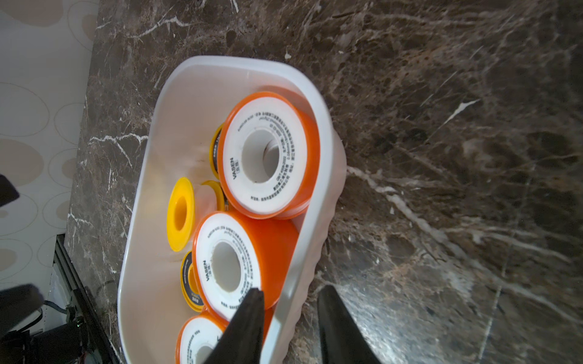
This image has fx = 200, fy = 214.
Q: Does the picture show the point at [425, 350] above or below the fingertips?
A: Below.
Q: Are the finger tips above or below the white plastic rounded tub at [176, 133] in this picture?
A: Below.
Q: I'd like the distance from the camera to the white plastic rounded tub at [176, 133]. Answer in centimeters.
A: 17.9 cm.
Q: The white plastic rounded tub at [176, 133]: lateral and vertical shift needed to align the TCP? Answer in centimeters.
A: Left by 10.2 cm, up by 4.3 cm.
